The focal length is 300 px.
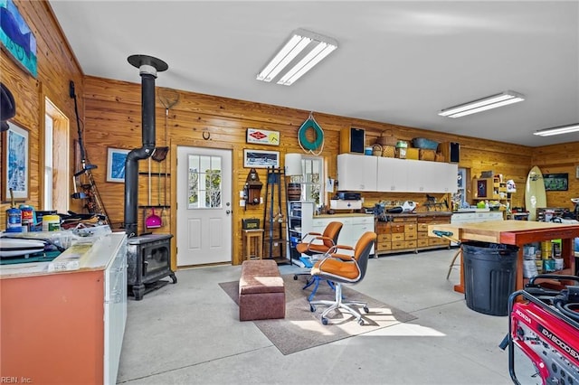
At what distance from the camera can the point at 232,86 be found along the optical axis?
4633 millimetres

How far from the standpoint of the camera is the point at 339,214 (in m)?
5.86

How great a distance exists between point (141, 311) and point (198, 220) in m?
2.06

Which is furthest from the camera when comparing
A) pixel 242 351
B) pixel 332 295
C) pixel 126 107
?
pixel 126 107

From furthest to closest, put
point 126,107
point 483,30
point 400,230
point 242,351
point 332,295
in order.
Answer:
point 400,230 > point 126,107 > point 332,295 > point 483,30 > point 242,351

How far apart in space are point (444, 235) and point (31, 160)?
13.8ft

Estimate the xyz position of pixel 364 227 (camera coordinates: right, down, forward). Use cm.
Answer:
(146, 68, 583)

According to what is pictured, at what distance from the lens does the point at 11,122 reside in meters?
1.98

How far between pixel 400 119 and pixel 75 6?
5.81 metres

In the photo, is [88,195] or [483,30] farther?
[88,195]

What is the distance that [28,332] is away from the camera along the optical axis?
1.29 m

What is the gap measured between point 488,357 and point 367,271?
2.66 m

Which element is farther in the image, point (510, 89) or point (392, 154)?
point (392, 154)

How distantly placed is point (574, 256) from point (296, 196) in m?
4.17

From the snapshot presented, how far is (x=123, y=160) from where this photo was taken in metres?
4.47

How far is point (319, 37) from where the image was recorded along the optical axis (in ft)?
10.3

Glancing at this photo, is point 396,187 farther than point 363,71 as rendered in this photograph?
Yes

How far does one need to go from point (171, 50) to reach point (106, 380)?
3.36m

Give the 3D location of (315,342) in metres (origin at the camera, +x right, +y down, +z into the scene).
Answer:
(0.22, 1.26, 2.50)

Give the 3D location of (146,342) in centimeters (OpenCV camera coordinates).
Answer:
(-120, 126, 248)

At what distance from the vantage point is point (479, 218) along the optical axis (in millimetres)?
7371

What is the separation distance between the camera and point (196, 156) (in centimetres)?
505

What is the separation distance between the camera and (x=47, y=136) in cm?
327
